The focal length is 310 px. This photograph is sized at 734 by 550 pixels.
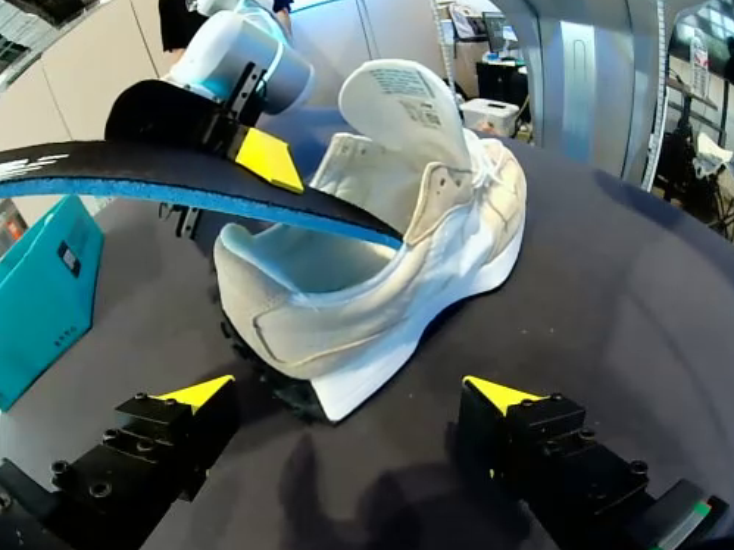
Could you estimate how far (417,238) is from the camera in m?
0.15

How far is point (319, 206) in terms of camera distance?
133 millimetres

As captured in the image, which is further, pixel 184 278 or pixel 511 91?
pixel 511 91

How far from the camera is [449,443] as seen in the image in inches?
6.23

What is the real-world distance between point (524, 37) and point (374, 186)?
2.261ft

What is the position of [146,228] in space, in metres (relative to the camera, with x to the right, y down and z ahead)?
(-0.402, -0.082, 0.462)

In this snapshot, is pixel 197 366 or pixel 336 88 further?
pixel 336 88

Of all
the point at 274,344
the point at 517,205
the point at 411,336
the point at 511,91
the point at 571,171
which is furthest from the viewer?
the point at 511,91

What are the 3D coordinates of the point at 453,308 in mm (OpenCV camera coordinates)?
(65, 25, 226)

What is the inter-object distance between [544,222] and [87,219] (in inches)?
30.69

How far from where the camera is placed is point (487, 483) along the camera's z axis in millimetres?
135

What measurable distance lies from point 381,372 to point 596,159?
689mm

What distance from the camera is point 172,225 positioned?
1.430ft

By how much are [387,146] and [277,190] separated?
0.09m

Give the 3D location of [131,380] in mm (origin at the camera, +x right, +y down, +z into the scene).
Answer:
(-227, 106, 227)

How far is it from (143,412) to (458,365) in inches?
7.05

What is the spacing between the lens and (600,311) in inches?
7.46

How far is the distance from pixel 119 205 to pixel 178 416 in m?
0.87

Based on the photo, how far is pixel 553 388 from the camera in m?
0.16

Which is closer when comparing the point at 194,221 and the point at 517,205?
the point at 194,221

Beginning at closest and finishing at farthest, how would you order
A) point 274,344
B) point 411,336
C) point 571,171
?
point 274,344, point 411,336, point 571,171

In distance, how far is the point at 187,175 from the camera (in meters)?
0.10

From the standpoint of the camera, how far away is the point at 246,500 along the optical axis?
147 millimetres
